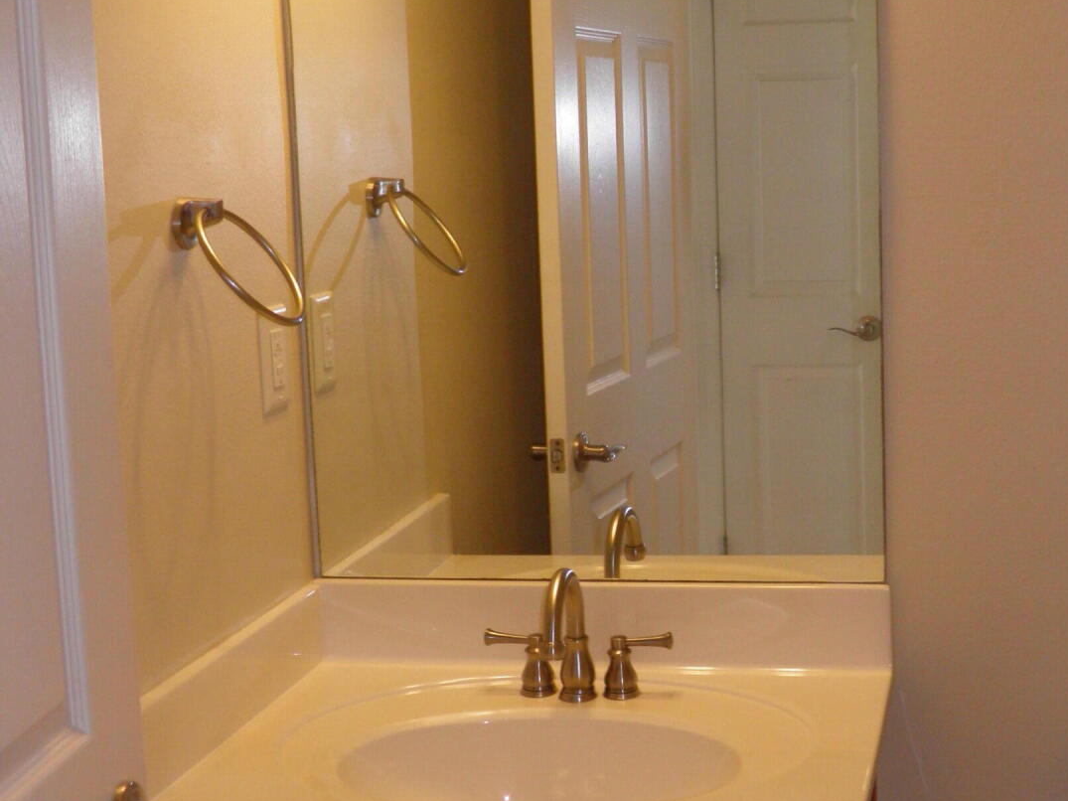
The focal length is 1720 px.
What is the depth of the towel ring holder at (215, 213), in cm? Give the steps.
Edges: (172, 209), (303, 319)
Physical size ~ 17.8 cm
Apparent size = sqrt((303 - 172)**2 + (319 - 209)**2) = 171 px
Depth = focal length * physical size / apparent size = 1720 * 17.8 / 171 = 179.0 cm
